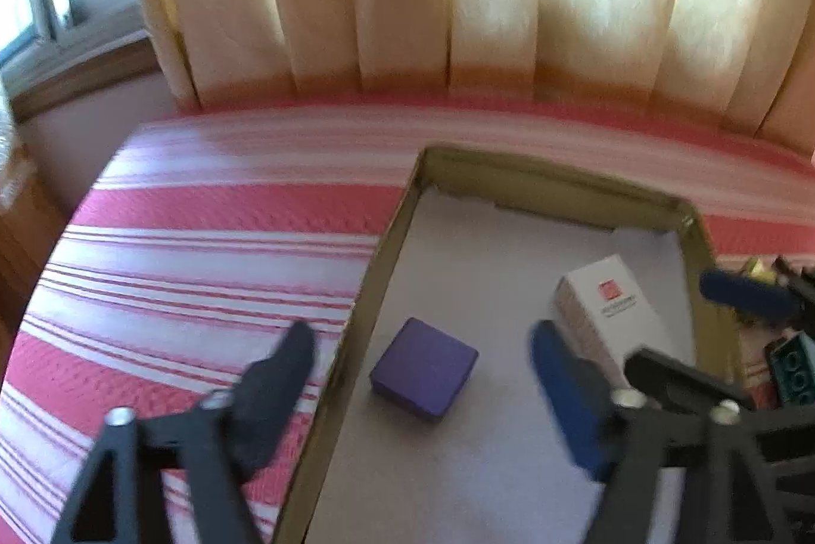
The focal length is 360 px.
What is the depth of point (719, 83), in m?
0.330
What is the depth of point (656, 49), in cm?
31.0
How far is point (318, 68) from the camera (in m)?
0.338
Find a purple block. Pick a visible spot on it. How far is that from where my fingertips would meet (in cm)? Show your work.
Where the fingertips would meet: at (421, 326), depth ≈ 13.1 cm
Purple block: at (424, 370), depth ≈ 15.8 cm
Forward = object depth − fingertip depth = 15.8 − 13.1 = 2.7 cm
Right of the fingertips ≈ 0.1 cm
Down from the fingertips ≈ 2.8 cm
Total distance = √(forward² + right² + down²) = √(2.7² + 0.1² + 2.8²) = 3.9 cm
